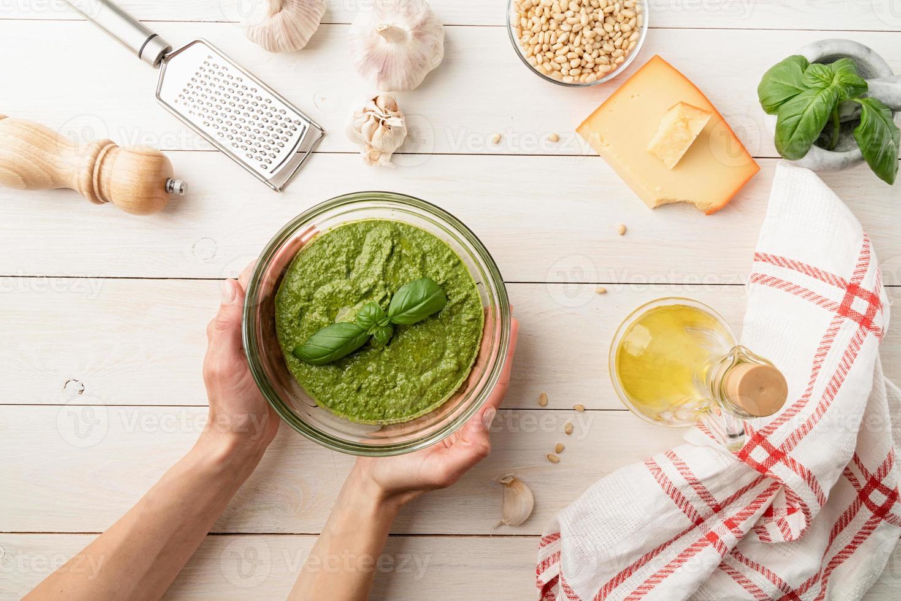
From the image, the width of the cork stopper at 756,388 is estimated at 0.040 m.
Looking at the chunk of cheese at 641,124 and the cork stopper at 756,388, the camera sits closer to the cork stopper.
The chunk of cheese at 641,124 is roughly 0.096 m across.
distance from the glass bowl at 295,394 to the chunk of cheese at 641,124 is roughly 0.346 m
